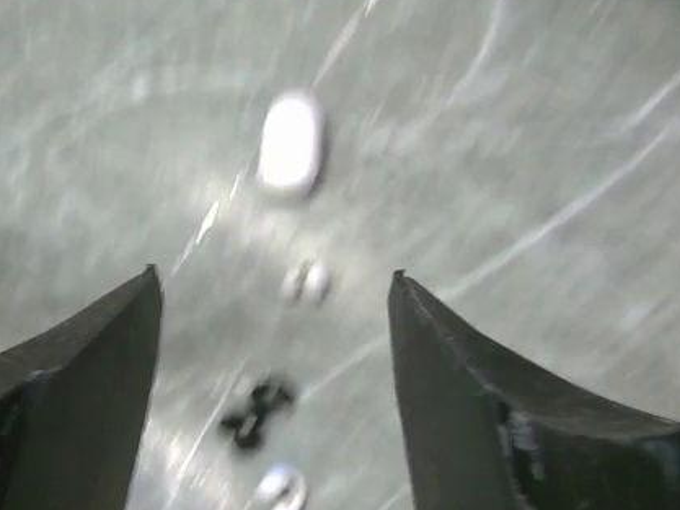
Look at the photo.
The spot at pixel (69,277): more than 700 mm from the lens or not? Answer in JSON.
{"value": false}

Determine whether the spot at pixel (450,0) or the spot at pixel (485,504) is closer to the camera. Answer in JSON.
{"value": "spot at pixel (485,504)"}

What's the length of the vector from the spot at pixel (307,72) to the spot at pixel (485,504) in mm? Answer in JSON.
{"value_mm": 406}

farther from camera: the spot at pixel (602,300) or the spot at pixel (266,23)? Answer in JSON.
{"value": "spot at pixel (266,23)"}

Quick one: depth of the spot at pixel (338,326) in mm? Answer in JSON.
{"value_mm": 397}

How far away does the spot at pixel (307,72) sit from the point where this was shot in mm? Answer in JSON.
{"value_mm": 448}

